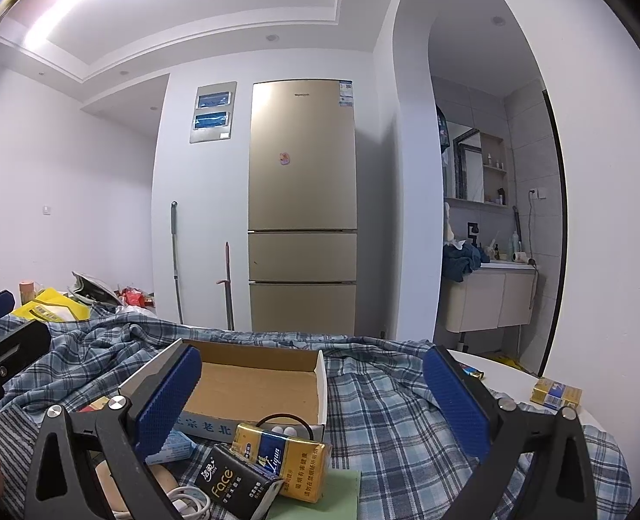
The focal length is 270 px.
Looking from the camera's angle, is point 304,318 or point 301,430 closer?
point 301,430

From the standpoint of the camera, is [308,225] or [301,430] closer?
[301,430]

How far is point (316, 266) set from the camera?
1.268 metres

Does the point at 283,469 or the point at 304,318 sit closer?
the point at 283,469

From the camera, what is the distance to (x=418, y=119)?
1.269 m

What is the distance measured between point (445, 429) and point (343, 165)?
1.188 m

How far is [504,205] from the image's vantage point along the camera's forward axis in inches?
67.32

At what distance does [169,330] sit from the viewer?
45.0cm

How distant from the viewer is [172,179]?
1.697m

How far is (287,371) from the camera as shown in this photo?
0.393 metres

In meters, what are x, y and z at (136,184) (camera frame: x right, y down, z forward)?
(-2.361, -1.010, 2.717)

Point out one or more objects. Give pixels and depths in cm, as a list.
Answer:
- black tissue pack [238, 490]: 13.5 cm

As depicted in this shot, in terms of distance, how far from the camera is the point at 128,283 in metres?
2.697

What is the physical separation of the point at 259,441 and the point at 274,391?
15.4cm

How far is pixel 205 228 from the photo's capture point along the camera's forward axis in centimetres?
173.6

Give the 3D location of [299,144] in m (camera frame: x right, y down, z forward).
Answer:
(-0.098, -0.568, 1.207)

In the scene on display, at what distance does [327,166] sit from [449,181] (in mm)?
1026

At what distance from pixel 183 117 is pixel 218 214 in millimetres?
887
